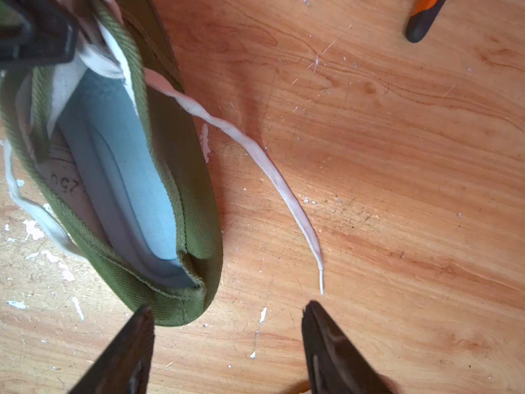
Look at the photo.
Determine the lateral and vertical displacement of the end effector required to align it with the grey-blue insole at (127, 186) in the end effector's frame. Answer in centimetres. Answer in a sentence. The offset is 7.1 centimetres to the left and 0.1 centimetres up.
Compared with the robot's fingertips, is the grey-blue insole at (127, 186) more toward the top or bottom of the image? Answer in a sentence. The grey-blue insole at (127, 186) is closer to the top edge than the robot's fingertips.
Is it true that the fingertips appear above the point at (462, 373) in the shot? Yes.
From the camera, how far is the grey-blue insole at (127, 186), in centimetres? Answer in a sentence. It's about 17.5 centimetres away.
